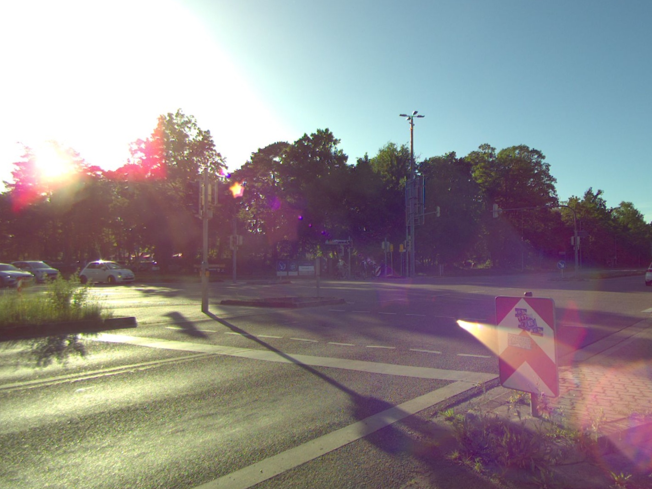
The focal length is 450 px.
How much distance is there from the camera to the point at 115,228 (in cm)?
6863

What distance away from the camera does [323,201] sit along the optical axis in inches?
2163

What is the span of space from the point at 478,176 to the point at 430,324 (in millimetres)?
63086

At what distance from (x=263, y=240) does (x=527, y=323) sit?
135 ft

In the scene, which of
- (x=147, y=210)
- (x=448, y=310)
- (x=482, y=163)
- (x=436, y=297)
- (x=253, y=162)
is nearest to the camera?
(x=448, y=310)

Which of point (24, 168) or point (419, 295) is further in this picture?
point (24, 168)

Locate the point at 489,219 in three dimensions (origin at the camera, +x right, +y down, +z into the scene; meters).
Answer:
(25.27, -3.65, 68.12)

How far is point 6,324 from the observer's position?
8.01m

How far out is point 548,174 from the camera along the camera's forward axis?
7778 centimetres

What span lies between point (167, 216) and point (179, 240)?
2.97m

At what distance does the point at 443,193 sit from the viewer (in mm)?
58676

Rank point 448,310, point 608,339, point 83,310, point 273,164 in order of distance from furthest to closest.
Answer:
point 273,164 → point 448,310 → point 83,310 → point 608,339

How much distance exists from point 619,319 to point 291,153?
2184 inches

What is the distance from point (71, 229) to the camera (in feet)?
227

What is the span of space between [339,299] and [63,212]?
71.4m

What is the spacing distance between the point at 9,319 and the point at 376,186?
4949 cm

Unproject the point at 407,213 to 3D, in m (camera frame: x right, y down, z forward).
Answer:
(7.73, -2.77, 42.11)

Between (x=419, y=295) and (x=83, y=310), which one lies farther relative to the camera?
(x=419, y=295)

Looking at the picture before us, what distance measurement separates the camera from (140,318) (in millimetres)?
9584

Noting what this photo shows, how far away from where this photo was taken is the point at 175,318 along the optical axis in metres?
9.70

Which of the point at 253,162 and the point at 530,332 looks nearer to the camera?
the point at 530,332

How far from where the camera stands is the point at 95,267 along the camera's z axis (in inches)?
1190

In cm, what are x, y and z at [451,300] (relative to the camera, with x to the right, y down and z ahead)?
(379, 163, 1334)
